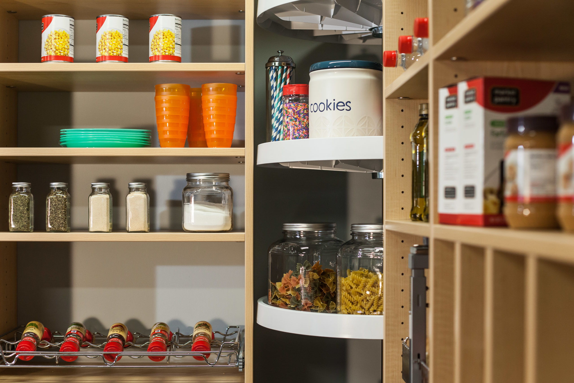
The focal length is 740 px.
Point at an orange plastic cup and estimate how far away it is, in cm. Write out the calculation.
Position in the image: (219, 113)
Endpoints: (219, 82), (219, 147)
Size in pixels = 147 - 82 = 65 px
Physical size ≈ 16.6 cm
Depth = focal length · physical size / size in pixels = 740 · 16.6 / 65 = 189.0 cm
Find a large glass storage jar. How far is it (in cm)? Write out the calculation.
Position in the image: (361, 270)
Endpoints: (356, 313), (366, 223)
Size in pixels = √((366 - 356)² + (313 - 223)²) = 91 px
Physical size ≈ 20.9 cm
Depth = focal length · physical size / size in pixels = 740 · 20.9 / 91 = 170.0 cm
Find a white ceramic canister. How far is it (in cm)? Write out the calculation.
Position in the image: (345, 99)
Endpoints: (330, 136), (360, 60)
Size in pixels = √((360 - 330)² + (136 - 60)²) = 82 px
Physical size ≈ 18.3 cm
Depth = focal length · physical size / size in pixels = 740 · 18.3 / 82 = 165.1 cm
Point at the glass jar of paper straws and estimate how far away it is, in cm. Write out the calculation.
Position in the image: (275, 92)
Endpoints: (273, 140), (281, 50)
Size in pixels = √((281 - 273)² + (140 - 50)²) = 90 px
Physical size ≈ 22.5 cm
Depth = focal length · physical size / size in pixels = 740 · 22.5 / 90 = 185.0 cm
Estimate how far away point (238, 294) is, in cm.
217.1
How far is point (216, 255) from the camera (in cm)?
217.2
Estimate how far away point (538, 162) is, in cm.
107.6
